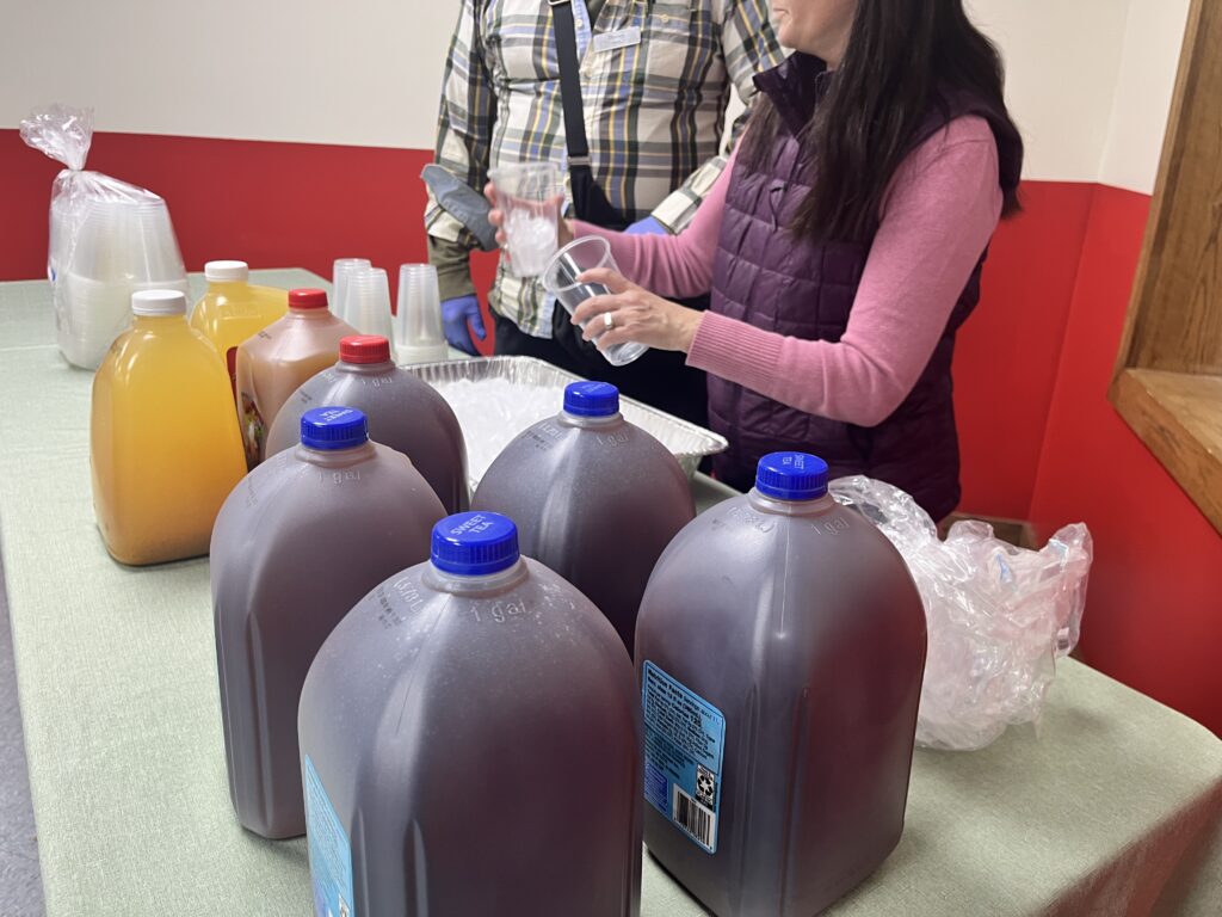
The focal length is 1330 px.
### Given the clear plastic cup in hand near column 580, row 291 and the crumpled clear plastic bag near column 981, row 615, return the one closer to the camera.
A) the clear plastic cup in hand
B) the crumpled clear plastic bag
B

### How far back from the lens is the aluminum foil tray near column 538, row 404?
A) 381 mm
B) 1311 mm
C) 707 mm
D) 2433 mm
B

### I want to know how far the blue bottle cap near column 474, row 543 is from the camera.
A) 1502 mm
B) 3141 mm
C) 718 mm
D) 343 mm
C

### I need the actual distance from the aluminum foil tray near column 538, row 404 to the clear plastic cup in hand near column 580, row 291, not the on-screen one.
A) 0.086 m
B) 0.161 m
B

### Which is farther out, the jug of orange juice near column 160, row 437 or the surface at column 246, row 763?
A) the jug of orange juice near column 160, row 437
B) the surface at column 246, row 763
A

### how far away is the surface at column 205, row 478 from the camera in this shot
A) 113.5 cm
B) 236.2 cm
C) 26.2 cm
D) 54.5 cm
A

